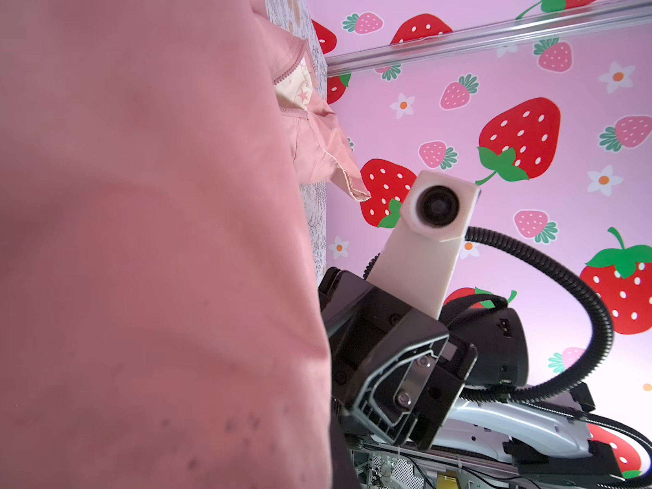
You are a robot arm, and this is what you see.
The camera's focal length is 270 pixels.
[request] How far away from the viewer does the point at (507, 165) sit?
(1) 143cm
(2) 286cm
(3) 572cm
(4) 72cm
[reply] (4) 72cm
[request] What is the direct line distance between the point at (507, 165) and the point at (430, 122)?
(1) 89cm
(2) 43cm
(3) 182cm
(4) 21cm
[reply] (4) 21cm
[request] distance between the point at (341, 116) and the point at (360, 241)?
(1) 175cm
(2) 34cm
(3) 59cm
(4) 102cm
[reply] (2) 34cm
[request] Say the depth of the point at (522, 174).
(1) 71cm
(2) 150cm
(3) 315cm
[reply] (1) 71cm
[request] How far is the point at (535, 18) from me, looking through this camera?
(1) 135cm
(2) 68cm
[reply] (2) 68cm
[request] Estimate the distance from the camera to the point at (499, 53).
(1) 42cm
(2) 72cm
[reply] (2) 72cm
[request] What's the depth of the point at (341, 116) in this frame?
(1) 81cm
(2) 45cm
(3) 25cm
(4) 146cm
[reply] (1) 81cm
